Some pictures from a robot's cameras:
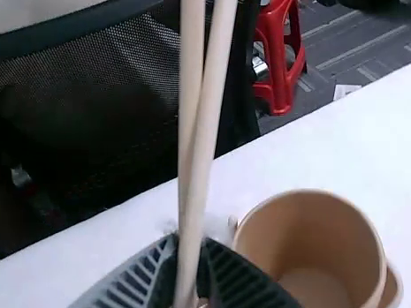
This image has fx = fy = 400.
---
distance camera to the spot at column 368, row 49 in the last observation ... 121 cm
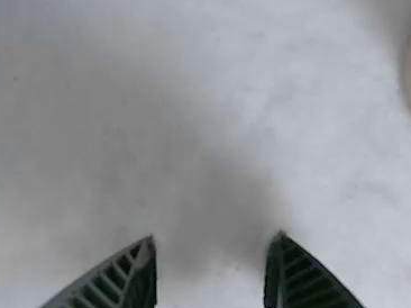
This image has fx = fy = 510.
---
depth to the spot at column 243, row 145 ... 13 cm
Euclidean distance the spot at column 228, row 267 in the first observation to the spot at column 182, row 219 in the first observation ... 2 cm
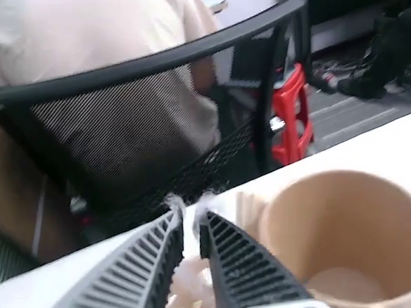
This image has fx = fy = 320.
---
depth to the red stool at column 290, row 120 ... 102 cm
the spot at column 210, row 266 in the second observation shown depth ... 14 cm
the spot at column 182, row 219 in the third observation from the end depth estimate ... 12 cm
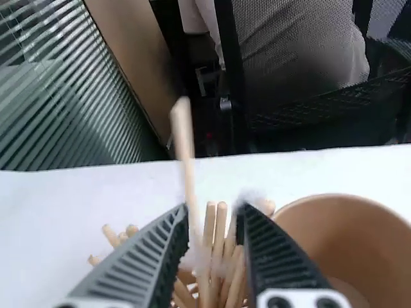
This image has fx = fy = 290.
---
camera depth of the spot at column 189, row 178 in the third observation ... 64 cm
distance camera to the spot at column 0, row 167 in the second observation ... 13 cm
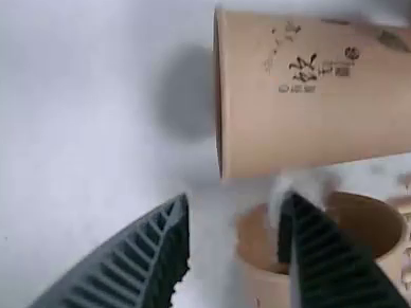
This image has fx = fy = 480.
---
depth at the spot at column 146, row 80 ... 23 cm
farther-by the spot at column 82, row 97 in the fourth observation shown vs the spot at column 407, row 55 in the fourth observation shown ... 18 cm
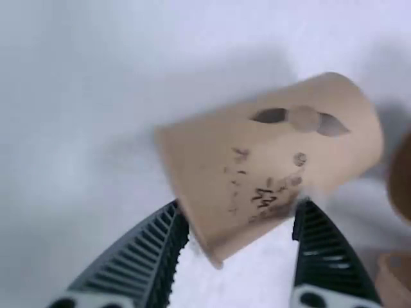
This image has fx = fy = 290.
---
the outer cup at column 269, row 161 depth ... 12 cm
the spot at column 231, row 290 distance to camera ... 17 cm
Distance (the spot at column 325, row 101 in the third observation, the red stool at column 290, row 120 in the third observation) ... 40 cm
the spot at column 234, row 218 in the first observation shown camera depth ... 39 cm
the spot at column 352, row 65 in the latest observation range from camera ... 15 cm
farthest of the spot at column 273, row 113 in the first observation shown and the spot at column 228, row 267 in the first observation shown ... the spot at column 273, row 113 in the first observation shown
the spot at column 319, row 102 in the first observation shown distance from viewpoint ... 113 cm
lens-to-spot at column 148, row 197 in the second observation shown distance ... 13 cm
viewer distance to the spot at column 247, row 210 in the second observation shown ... 14 cm
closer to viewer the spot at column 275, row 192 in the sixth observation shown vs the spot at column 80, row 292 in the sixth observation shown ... the spot at column 80, row 292 in the sixth observation shown
